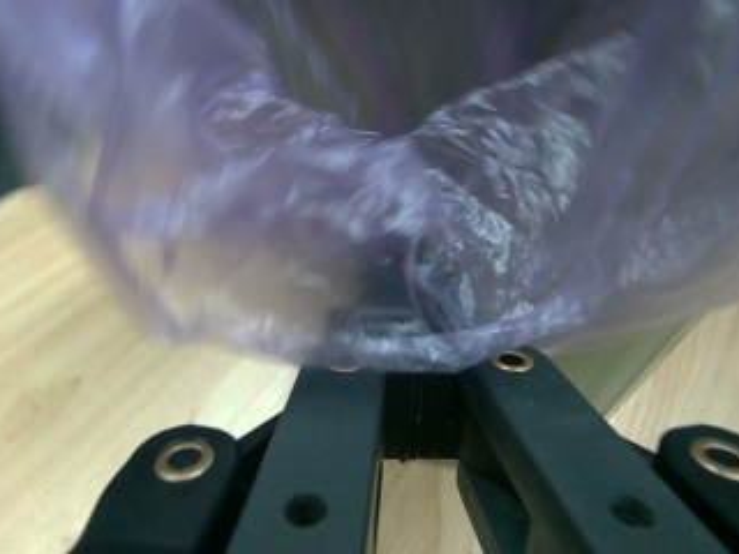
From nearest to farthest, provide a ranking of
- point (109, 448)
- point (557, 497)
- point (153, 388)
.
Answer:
1. point (557, 497)
2. point (109, 448)
3. point (153, 388)

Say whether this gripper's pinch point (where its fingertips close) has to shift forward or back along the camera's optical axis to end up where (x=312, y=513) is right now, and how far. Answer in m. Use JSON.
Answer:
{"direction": "back", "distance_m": 0.061}

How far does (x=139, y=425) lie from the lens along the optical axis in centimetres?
22.2

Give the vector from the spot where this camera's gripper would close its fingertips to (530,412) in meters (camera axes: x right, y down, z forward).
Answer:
(0.014, 0.010, -0.047)

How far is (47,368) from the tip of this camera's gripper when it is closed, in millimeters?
216

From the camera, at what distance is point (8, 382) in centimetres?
23.9

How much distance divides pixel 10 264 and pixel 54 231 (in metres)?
0.033

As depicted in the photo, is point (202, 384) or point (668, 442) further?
point (202, 384)

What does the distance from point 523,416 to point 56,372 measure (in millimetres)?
251

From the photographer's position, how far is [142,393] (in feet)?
0.768

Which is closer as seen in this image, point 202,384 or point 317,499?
point 317,499

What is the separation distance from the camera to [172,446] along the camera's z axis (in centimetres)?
6.0

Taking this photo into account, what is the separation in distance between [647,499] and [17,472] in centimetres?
24.5

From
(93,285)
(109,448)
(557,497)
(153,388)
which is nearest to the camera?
(557,497)

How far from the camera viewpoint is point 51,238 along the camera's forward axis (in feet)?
1.042

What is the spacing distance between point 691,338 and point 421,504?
167 mm

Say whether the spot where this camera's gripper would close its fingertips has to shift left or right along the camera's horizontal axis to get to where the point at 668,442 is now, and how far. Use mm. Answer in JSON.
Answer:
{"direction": "right", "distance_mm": 29}

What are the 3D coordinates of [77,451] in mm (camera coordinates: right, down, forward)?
(-127, 76, 214)

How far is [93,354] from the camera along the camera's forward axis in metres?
0.250

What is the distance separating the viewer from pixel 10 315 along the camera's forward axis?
0.889 feet

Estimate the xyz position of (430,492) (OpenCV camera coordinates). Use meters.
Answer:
(0.024, 0.086, 0.201)

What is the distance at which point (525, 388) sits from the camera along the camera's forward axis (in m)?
0.072

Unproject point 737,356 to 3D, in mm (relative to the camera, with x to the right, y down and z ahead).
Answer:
(182, 39, 249)

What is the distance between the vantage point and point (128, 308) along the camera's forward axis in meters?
0.273

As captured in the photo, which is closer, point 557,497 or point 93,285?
point 557,497

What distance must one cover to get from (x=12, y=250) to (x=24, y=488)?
171 millimetres

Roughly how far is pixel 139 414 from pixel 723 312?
30.1cm
